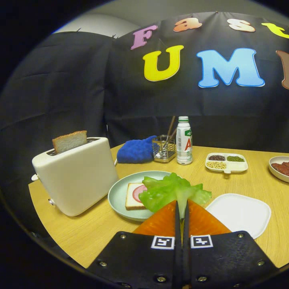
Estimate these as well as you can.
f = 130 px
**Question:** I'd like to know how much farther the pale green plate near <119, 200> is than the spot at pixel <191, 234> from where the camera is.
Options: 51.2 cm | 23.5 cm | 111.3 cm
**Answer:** 23.5 cm

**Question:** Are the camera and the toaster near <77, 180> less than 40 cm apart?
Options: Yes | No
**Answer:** Yes

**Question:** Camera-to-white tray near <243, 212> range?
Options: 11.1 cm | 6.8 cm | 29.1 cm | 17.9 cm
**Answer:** 17.9 cm

